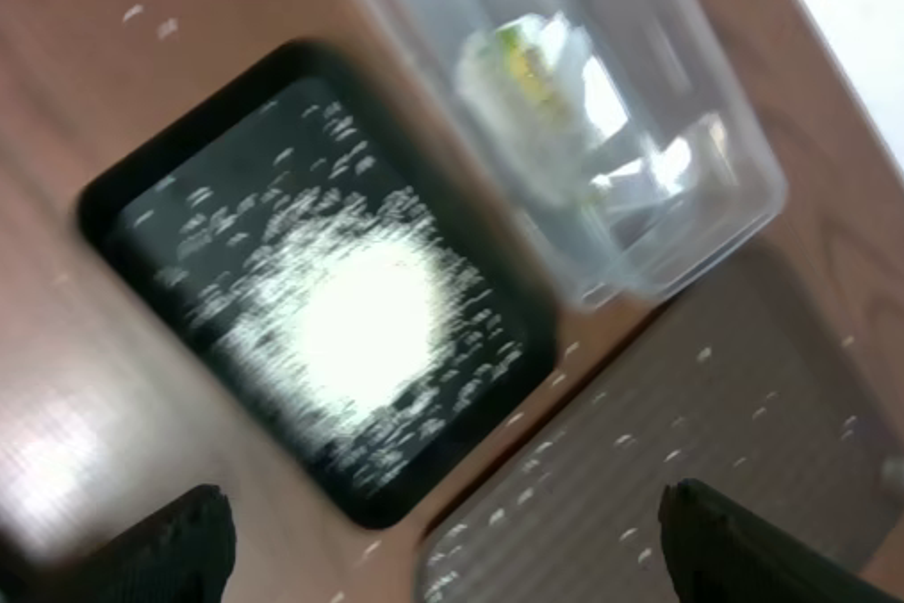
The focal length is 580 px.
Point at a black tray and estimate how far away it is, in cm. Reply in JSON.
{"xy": [218, 225], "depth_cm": 37.1}
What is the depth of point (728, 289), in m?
0.478
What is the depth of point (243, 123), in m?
0.375
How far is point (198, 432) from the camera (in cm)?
37.0
